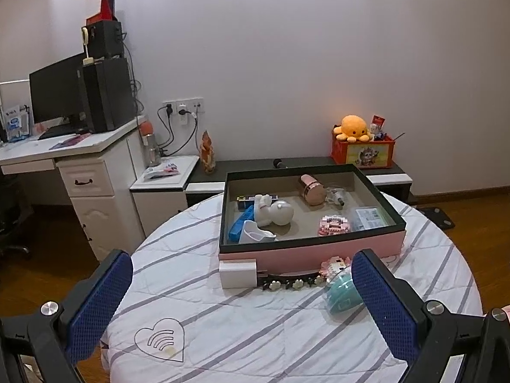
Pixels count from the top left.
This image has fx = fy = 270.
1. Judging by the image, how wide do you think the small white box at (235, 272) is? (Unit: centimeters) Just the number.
4.8
